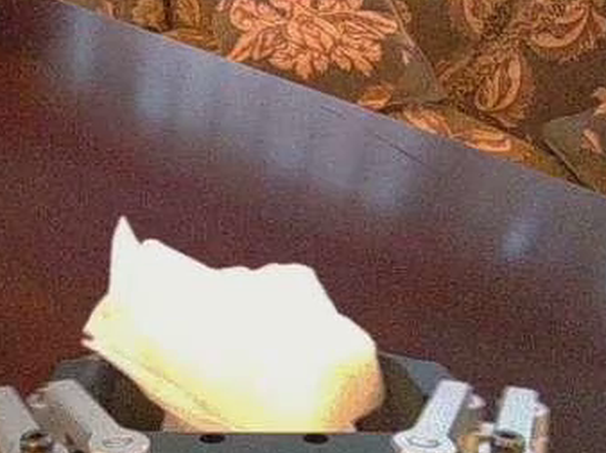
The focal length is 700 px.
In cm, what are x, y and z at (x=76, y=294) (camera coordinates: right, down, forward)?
(-7.8, 2.3, 23.4)

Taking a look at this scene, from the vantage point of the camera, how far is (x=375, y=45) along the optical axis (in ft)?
3.83

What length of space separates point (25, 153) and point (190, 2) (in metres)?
1.15

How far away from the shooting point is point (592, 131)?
43.68 inches

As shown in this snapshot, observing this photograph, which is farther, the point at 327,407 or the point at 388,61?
the point at 388,61

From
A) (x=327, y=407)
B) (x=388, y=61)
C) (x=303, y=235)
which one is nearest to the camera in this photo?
(x=327, y=407)

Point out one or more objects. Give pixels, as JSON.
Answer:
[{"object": "white paper wad", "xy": [230, 342]}]

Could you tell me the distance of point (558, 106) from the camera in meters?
1.20

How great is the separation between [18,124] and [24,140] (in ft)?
0.05

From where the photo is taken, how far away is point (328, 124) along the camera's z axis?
0.37m

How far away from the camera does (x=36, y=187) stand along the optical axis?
0.904 feet

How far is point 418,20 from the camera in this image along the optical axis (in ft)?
4.20

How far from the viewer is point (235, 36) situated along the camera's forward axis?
1188mm

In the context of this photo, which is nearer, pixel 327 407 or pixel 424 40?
pixel 327 407

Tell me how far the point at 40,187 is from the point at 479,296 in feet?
0.59

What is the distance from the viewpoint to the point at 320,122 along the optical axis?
0.37 meters

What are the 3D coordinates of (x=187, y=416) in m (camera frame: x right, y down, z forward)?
(-0.030, 0.050, 0.183)

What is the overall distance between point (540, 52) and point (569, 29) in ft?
0.18
